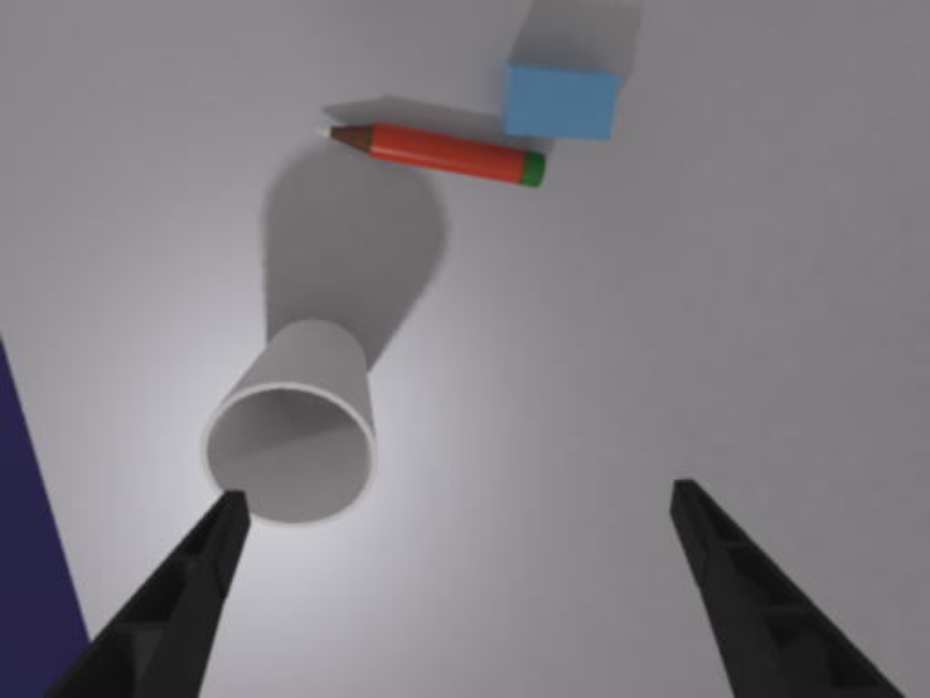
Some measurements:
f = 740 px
Where do I need to move, side to side and up and down, to be pointing at the block at pixel (558, 102)? Use cm. Reply in plain English.
Slide 4.7 centimetres to the right and 3.1 centimetres up.

Determine the vertical component, in the gripper camera image, of the marker at pixel (442, 153)'s offset from the gripper's pointing line. Use cm. Reply in plain English.
That's 0.7 centimetres up, gripper frame.

Is it a move to the right to line the TCP up with the cup at pixel (296, 431)? Write 1 for yes and 0 for no.
0

Which way is the point at (520, 20), left or right of the gripper jaws? Reply in plain English.
My answer: right.

